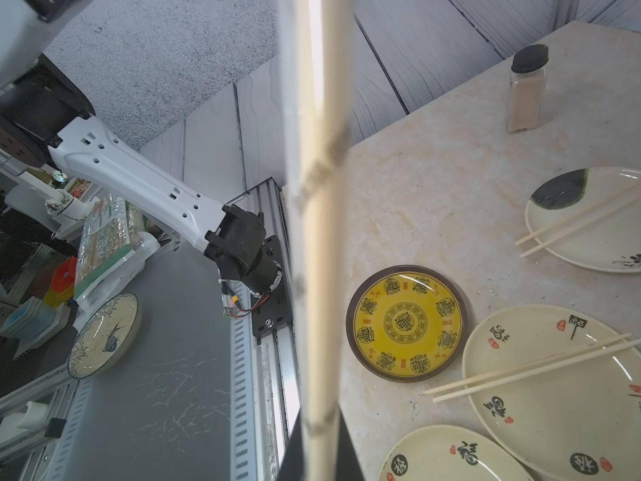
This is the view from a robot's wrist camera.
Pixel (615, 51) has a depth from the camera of 47 centimeters.
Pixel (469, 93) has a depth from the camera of 57 centimeters.
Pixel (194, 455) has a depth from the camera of 36 centimeters.
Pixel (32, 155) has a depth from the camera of 29 centimeters.
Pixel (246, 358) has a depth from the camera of 41 centimeters.
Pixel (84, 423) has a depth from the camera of 47 centimeters.
